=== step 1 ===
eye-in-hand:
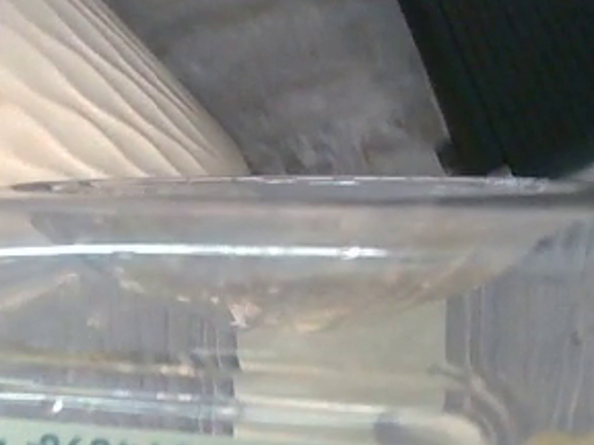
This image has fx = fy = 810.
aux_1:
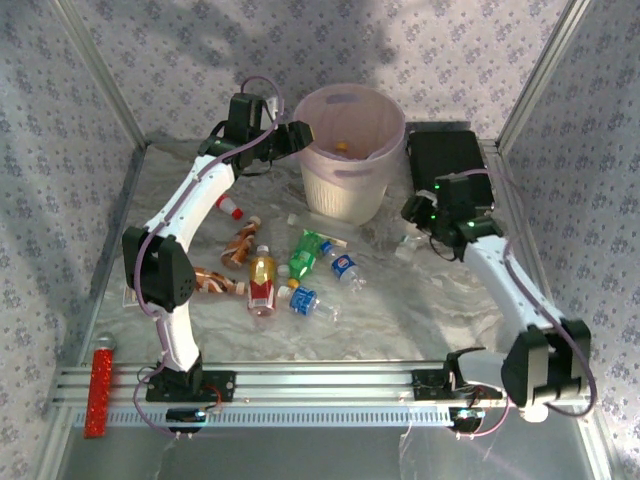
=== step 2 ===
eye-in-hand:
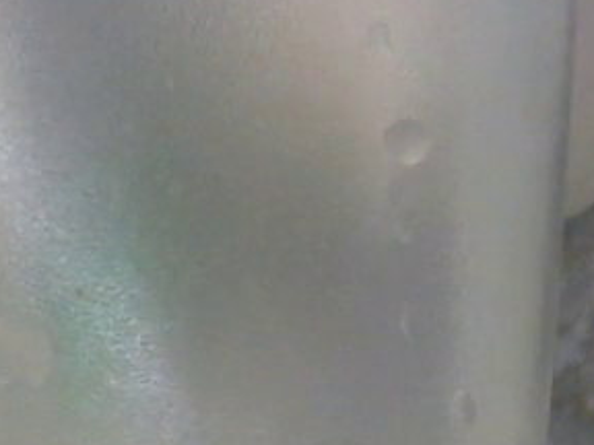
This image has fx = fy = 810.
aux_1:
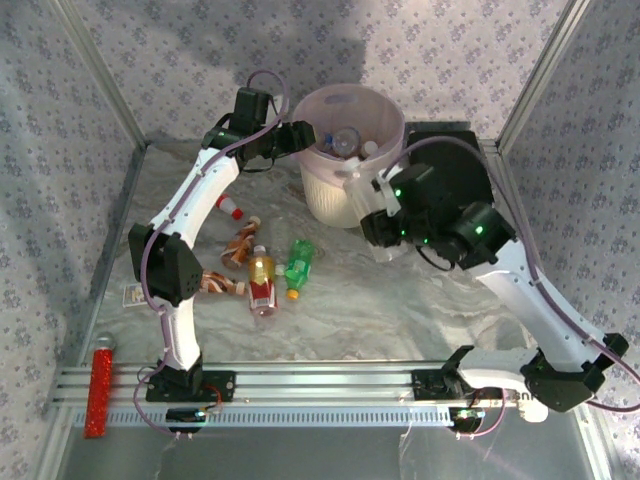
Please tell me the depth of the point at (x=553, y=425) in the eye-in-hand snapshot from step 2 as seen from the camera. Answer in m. 0.399 m
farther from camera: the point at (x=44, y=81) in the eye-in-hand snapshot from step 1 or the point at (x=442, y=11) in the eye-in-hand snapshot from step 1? The point at (x=442, y=11) in the eye-in-hand snapshot from step 1
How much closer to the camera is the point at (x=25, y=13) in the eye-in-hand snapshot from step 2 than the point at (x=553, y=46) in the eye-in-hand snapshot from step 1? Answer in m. 0.240 m
